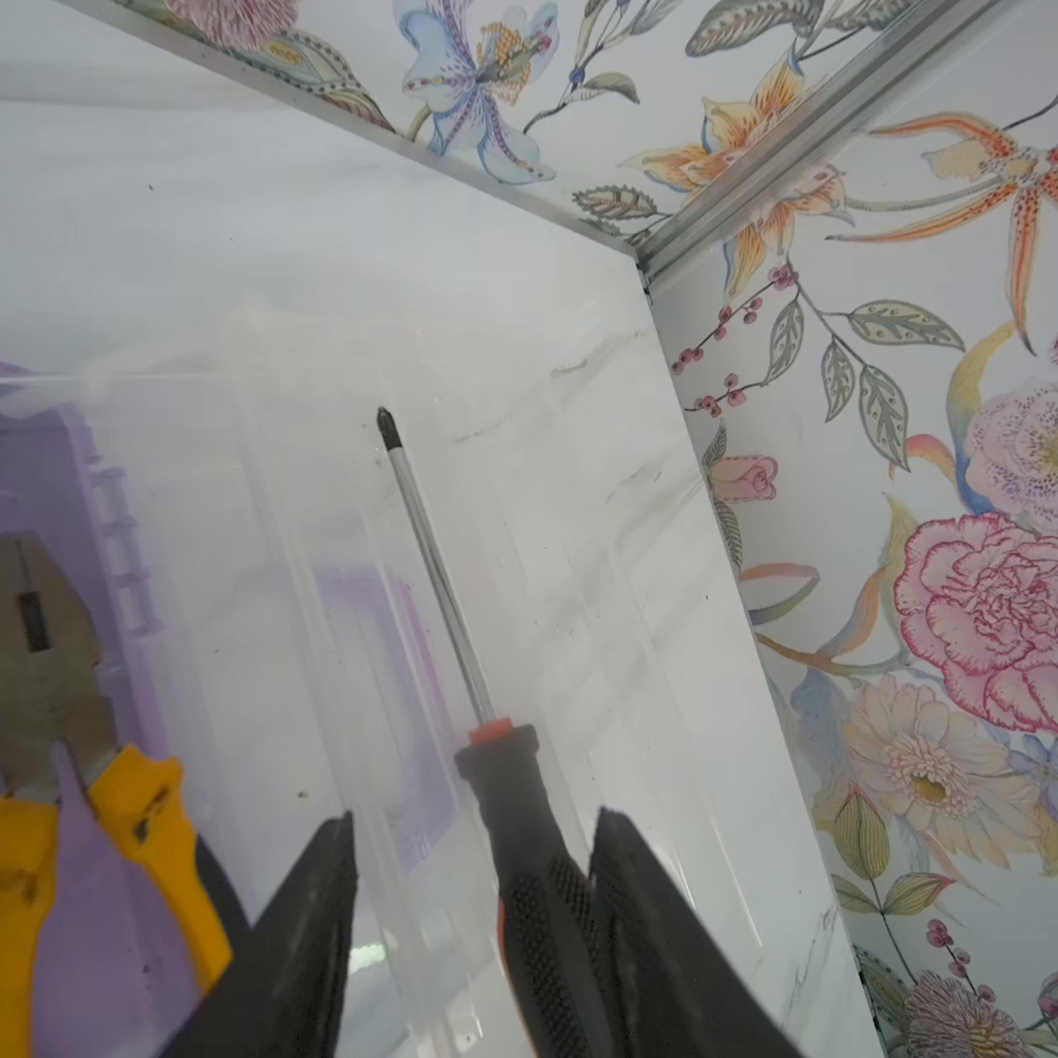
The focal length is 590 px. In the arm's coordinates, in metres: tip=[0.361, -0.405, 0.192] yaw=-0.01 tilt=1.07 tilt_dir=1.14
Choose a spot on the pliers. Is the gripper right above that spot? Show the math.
Pliers: pixel (37, 644)
Spot straight below the gripper: (182, 844)
Offset right in the image ≈ -0.062 m
Offset up in the image ≈ 0.041 m
Image right, in the arm's axes = (cos(yaw), sin(yaw)) = (cos(-0.01), sin(-0.01)) = (1.000, -0.010)
Image up, in the arm's axes = (-sin(yaw), cos(yaw)) = (0.010, 1.000)
Move = offset right * image right + offset up * image up = -0.062 * (1.000, -0.010) + 0.041 * (0.010, 1.000) = (-0.062, 0.042) m
New position = tip + move = (0.361, -0.405) + (-0.062, 0.042) = (0.299, -0.363) m
Length of the move = sqrt((-0.062)^2 + 0.042^2) = 0.075 m
Lined up (within 0.02 m)? 0.075 >= 0.02, so no
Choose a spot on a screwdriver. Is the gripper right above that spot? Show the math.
Screwdriver: pixel (548, 916)
Spot straight below the gripper: (182, 844)
Offset right in the image ≈ 0.061 m
Offset up in the image ≈ -0.015 m
Image right, in the arm's axes = (cos(yaw), sin(yaw)) = (cos(-0.01), sin(-0.01)) = (1.000, -0.010)
Image up, in the arm's axes = (-sin(yaw), cos(yaw)) = (0.010, 1.000)
Move = offset right * image right + offset up * image up = 0.061 * (1.000, -0.010) + (-0.015) * (0.010, 1.000) = (0.061, -0.016) m
New position = tip + move = (0.361, -0.405) + (0.061, -0.016) = (0.422, -0.421) m
Length of the move = sqrt(0.061^2 + (-0.016)^2) = 0.063 m
Lined up (within 0.02 m)? 0.063 >= 0.02, so no
